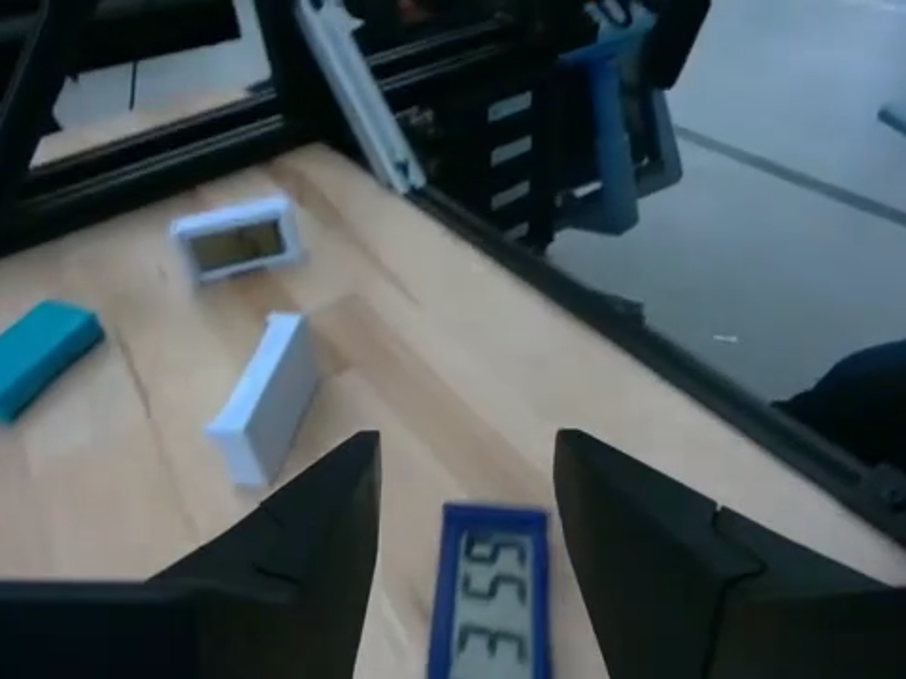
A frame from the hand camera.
(1) Image question: is the teal block at x=21, y=359 up or down from the number display?
Solution: up
(2) As seen in the frame, should the white block at x=265, y=395 be carried up or down to reach the number display?
Solution: down
(3) Which horizontal direction in the frame should the gripper slide to line up with the number display?
Solution: right
(4) With the white block at x=265, y=395 fixed, is moving the gripper to the right what it would take to align them?
Solution: no
(5) Hey, can you tell whether the teal block at x=21, y=359 is left or right of the gripper in this picture?
Solution: left
(6) If a person carried the number display to the teal block at x=21, y=359, would they be moving it farther from the camera or closer to the camera?
Solution: farther
